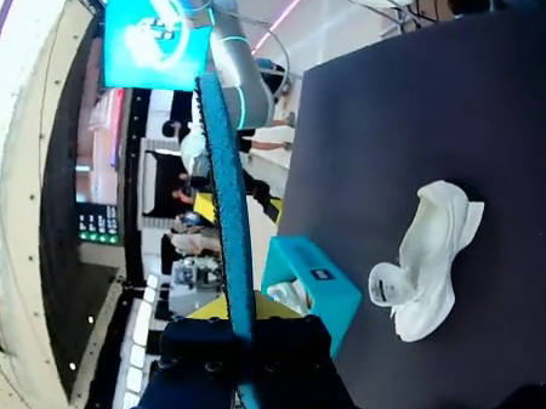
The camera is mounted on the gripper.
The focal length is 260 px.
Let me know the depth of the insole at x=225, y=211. Approximately 2.8 inches.
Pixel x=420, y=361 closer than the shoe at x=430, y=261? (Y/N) N.
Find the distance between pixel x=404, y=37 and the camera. Approximately 17.9 inches.
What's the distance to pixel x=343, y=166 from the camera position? Approximately 28.6 inches.
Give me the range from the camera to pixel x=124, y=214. Approximately 234.4 inches.
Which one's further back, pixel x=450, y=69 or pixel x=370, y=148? Pixel x=370, y=148.
